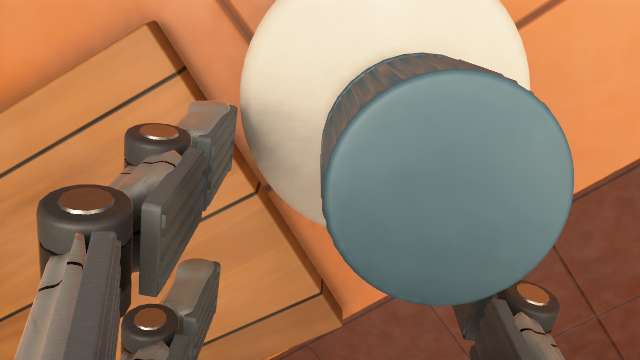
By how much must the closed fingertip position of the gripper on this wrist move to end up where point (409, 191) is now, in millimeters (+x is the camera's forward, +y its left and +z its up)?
(-74, -8, 23)

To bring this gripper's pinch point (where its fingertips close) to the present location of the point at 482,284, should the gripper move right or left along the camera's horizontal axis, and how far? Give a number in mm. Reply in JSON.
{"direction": "right", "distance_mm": 20}

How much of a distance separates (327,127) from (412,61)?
0.062ft

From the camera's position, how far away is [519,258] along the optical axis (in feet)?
0.267

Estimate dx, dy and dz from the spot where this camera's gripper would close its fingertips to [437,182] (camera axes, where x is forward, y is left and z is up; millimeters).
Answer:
(-74, -12, 25)

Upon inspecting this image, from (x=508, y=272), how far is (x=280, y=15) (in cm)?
9.1

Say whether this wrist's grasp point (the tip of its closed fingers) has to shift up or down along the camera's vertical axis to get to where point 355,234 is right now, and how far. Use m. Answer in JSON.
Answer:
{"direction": "up", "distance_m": 0.017}

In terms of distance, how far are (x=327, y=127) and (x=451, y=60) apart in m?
0.024

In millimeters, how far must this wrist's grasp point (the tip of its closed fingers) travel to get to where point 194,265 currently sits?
48

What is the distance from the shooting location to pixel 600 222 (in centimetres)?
132.7

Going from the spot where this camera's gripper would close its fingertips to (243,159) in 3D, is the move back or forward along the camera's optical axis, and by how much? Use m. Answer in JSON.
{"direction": "forward", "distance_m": 0.162}

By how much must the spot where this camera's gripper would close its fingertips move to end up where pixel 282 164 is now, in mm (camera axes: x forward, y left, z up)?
(-7, 16, 29)

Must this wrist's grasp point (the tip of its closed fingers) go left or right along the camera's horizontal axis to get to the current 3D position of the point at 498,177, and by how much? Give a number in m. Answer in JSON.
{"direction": "right", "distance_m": 0.021}

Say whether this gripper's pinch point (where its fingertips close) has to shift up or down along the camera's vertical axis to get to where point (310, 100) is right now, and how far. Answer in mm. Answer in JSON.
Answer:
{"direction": "up", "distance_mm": 44}

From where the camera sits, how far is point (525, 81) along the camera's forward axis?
0.145 meters

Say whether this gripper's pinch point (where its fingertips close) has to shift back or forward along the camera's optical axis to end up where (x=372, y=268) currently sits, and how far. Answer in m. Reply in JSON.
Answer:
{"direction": "back", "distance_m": 0.070}

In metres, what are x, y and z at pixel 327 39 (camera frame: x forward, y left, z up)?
(0.128, -0.002, 0.034)

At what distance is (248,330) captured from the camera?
0.350 metres

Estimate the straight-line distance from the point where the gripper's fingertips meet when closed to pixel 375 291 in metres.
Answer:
0.212

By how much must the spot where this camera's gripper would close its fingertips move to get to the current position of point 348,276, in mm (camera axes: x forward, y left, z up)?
(199, -14, -39)
